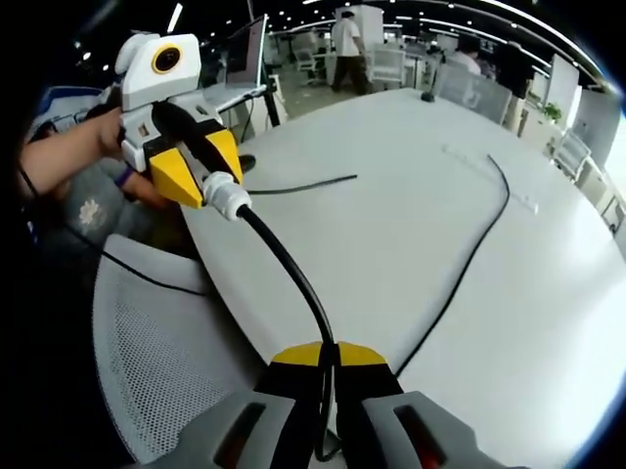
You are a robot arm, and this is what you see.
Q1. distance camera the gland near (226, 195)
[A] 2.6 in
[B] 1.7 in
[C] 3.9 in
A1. [C]

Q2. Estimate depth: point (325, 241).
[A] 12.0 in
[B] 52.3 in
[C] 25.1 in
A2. [A]

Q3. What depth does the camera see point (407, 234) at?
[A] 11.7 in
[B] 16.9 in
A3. [A]

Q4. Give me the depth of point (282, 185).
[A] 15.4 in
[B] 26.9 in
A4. [A]

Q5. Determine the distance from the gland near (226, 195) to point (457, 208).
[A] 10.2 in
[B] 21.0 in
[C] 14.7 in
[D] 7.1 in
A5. [C]

